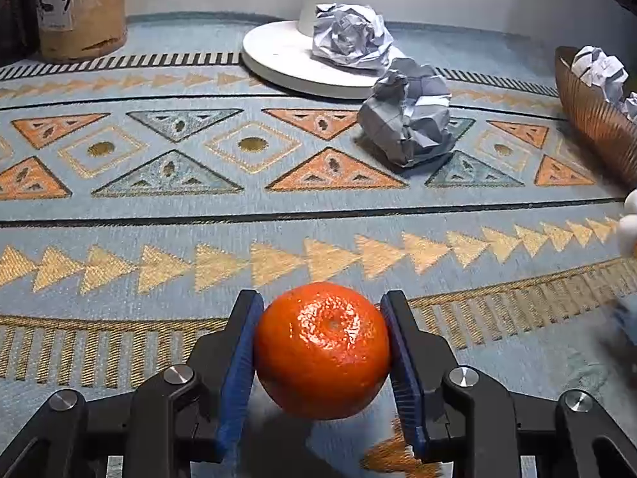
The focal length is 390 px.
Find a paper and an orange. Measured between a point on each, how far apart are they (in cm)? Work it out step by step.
Paper: at (406, 114), depth ≈ 23.7 cm
Orange: at (321, 337), depth ≈ 9.4 cm
Difference in the image plane ≈ 10.3 cm
Depth difference = 23.7 − 9.4 = 14.3 cm
Distance = √(difference in the image plane² + depth difference²) = √(10.3² + 14.3²) = 17.6 cm
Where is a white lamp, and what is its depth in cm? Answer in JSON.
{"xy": [278, 51], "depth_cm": 32.6}
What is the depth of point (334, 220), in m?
0.21
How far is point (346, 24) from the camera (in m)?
0.29
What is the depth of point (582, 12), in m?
0.46
